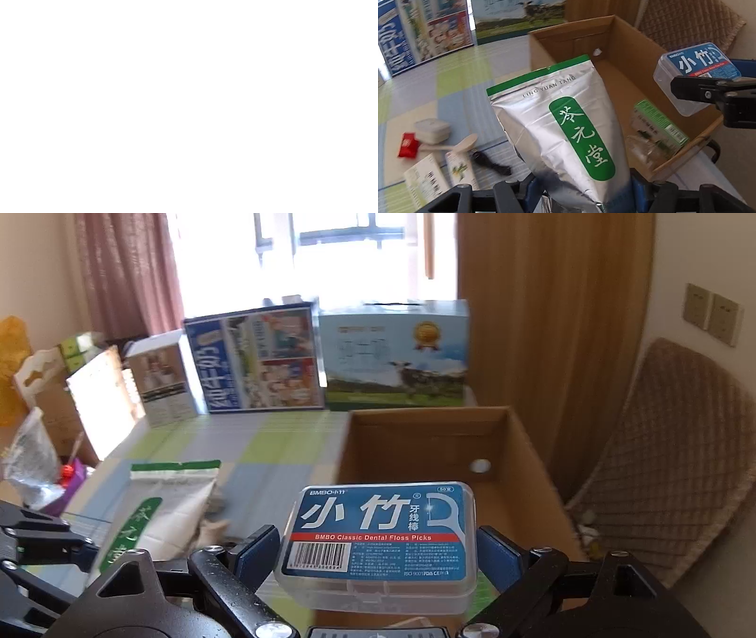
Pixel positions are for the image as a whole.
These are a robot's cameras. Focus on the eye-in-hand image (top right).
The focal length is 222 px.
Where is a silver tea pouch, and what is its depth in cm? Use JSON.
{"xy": [561, 130], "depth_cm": 12.4}
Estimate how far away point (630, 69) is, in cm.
51.1
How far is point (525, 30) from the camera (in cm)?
60.1
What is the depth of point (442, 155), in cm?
34.2
